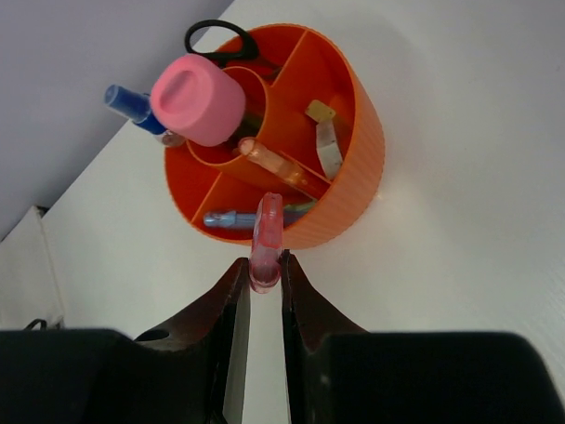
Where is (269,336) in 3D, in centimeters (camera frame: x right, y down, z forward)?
(-1.1, 10.4, 30.7)

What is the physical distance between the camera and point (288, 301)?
3.72 inches

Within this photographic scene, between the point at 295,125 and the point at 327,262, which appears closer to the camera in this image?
the point at 295,125

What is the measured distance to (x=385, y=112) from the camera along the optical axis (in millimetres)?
291

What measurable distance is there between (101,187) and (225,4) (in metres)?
0.26

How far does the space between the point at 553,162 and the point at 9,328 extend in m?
0.63

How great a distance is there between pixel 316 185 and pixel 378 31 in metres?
0.17

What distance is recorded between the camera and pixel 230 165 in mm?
210

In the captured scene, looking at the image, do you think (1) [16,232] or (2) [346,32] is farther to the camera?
(1) [16,232]

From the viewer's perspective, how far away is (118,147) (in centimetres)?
45.5

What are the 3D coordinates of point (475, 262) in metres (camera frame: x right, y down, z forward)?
(0.128, 0.034, 0.242)

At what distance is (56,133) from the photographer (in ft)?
1.47

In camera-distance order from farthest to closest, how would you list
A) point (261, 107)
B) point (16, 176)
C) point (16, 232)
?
point (16, 232)
point (16, 176)
point (261, 107)

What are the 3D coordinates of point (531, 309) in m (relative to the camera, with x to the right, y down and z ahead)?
(0.152, 0.059, 0.223)

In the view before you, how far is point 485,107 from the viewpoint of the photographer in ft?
0.84

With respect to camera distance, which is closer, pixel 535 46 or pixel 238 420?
pixel 238 420

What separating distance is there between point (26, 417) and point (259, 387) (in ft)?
0.99

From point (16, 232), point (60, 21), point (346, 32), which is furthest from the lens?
point (16, 232)

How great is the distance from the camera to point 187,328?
7.7 cm

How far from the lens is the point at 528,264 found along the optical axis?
228 mm

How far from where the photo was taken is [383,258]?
0.27 m

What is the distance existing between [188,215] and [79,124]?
294 millimetres

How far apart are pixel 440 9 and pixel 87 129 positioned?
0.41 m
